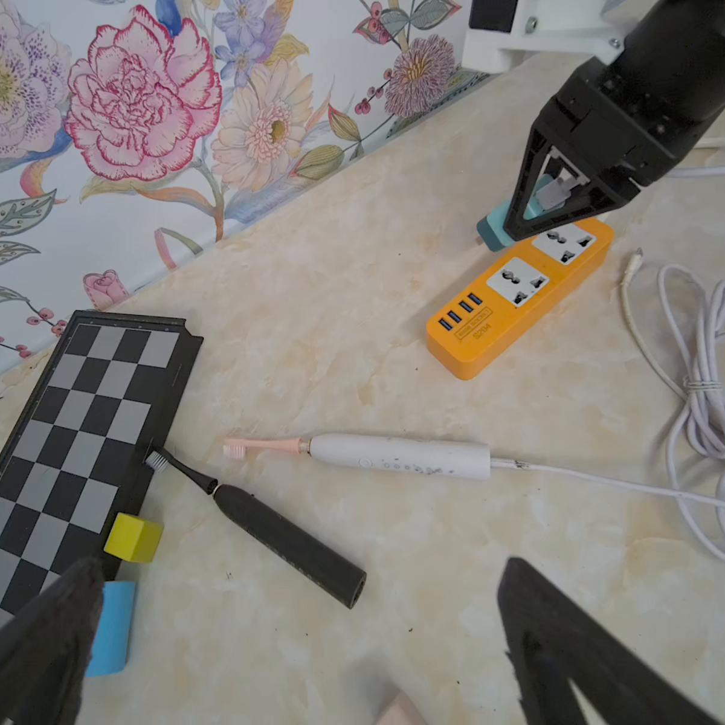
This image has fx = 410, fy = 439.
Suppose the frame gets spun around a half turn. Would the yellow cube near (133, 542) then be to the left or right of the orange power strip? Right
A card covers exactly one half of the image, right or left. Which half must it be if the orange power strip is showing? Left
If a marble started at the yellow cube near (133, 542) and rolled straight toward the right edge of the photo, would it cross the photo's centre line? Yes
